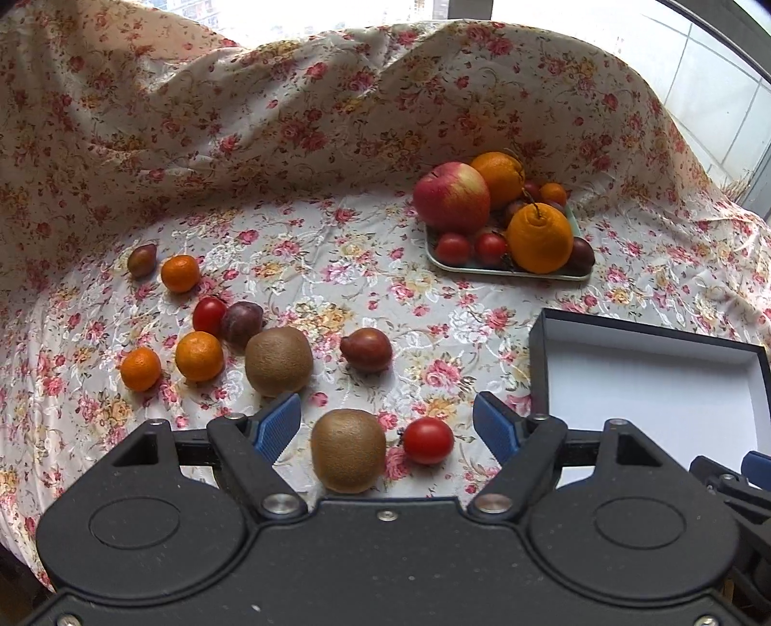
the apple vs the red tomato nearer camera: the red tomato
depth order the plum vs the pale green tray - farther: the pale green tray
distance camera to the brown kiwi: 0.22 meters
